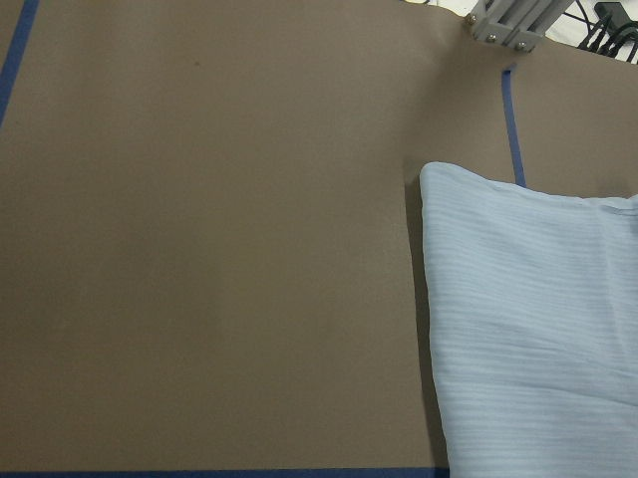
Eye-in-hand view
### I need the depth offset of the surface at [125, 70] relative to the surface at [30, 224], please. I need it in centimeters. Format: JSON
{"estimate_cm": 5.4}

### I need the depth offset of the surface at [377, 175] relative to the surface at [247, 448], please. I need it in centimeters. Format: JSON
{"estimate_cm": 9.2}

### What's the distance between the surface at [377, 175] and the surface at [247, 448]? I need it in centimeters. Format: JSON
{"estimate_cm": 21.2}

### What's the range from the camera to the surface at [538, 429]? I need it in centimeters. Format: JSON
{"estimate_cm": 31.6}

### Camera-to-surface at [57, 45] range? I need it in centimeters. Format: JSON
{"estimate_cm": 32.5}

